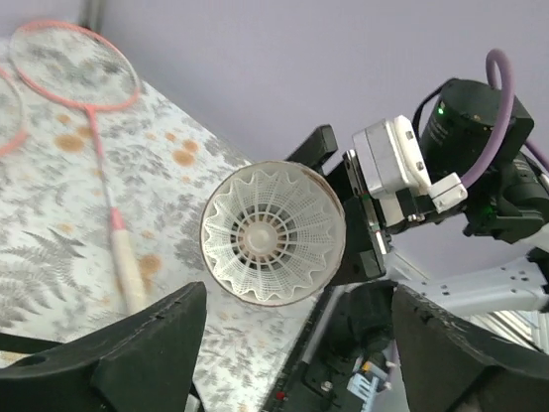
<question>Someone behind the camera has a finger on the racket shaft. Should I tell them to slide it left or right to reach the white shuttlecock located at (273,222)?</question>
<answer>Right.</answer>
<question>Suppose the white shuttlecock leans over sideways onto the racket shaft. Which side of the white shuttlecock should be propped, left or right, camera's view?</question>
<answer>Left.</answer>
<question>Should the photographer's focus distance for the white shuttlecock be set nearer or farther compared with that for the racket shaft?</question>
<answer>Nearer.</answer>
<question>Were the two exactly the same model, which would appear tinier in this gripper's view, the white shuttlecock or the racket shaft?</question>
<answer>The racket shaft.</answer>
